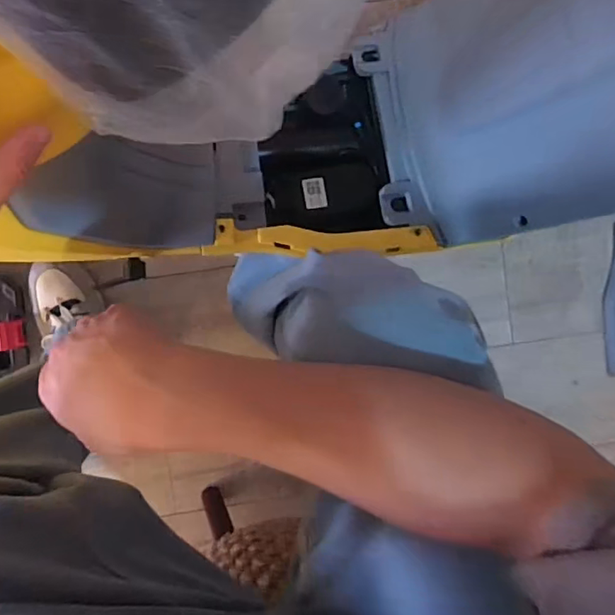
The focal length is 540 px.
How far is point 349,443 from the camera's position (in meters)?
0.31

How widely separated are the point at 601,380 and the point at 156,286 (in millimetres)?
813

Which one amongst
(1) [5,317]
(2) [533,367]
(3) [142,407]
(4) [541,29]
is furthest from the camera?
(2) [533,367]

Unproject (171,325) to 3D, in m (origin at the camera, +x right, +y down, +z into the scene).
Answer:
(-0.238, 0.027, 0.894)

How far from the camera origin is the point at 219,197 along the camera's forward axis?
0.58 m

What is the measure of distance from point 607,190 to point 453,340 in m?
0.25

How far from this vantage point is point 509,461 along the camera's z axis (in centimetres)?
31.6

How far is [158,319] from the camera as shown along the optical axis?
2.933ft

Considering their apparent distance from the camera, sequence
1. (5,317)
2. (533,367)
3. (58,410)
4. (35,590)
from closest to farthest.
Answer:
1. (58,410)
2. (35,590)
3. (5,317)
4. (533,367)

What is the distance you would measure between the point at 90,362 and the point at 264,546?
46.4 centimetres

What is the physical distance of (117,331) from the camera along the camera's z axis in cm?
32.3

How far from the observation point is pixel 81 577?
399mm

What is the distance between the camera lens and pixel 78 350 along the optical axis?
0.32 meters

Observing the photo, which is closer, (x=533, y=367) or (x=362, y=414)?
(x=362, y=414)

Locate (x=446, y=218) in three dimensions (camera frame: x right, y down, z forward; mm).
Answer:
(146, -103, 631)

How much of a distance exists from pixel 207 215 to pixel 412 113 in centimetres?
26.1

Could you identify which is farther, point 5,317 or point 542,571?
point 5,317

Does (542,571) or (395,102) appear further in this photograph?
(395,102)

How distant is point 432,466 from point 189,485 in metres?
0.68

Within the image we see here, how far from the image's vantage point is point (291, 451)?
0.30m

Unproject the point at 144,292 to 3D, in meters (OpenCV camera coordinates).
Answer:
(-0.289, -0.028, 0.903)

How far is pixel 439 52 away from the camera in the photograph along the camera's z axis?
60.7 centimetres

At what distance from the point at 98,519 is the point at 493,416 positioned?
322mm
